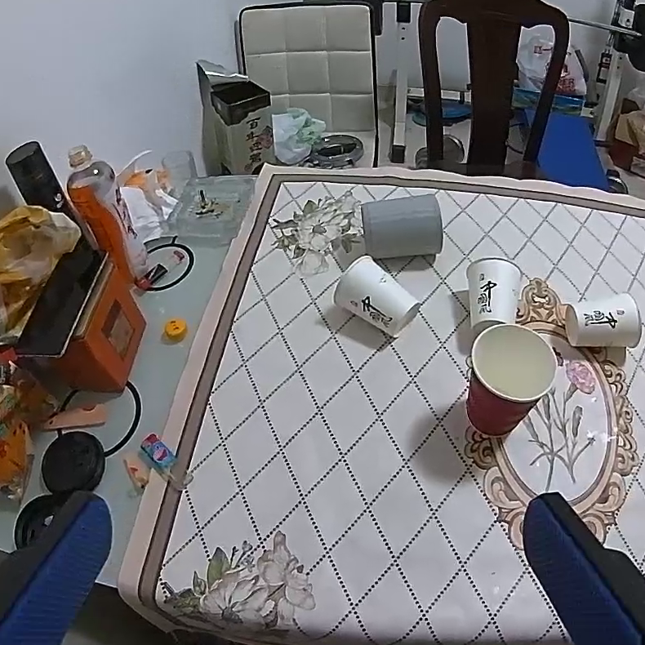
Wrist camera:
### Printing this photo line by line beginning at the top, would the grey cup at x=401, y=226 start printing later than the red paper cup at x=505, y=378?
no

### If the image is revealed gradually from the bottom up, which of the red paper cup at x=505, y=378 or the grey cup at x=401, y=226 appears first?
the red paper cup

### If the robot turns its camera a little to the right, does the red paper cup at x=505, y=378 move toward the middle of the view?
yes

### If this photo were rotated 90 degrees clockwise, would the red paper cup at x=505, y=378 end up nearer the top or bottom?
bottom

